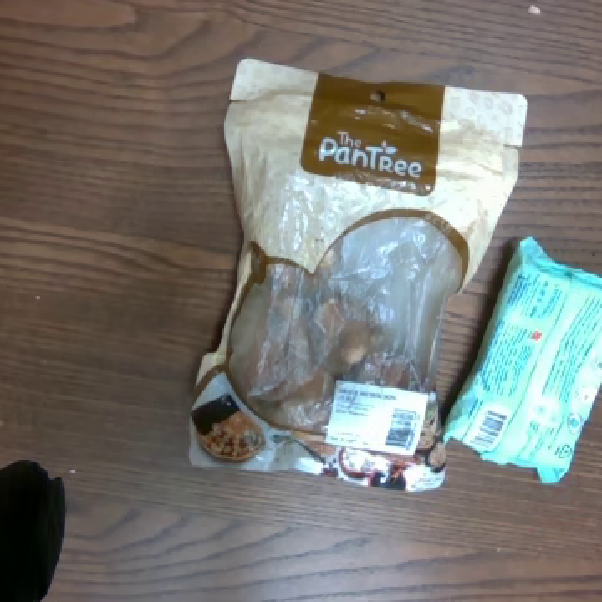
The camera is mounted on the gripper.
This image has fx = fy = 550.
Q: lateral offset of the beige Pantree snack pouch at pixel (375, 164) from the gripper fingers in centimetres? Count left as positive.
A: -3.0
Q: lateral offset of the teal packet at pixel (566, 310) from the gripper fingers in centimetres? Use signs: + is left.
A: -13.4
Q: Would moving the gripper 34 cm in its pointing direction leave it still before the beige Pantree snack pouch at pixel (375, 164)?
A: Nope.
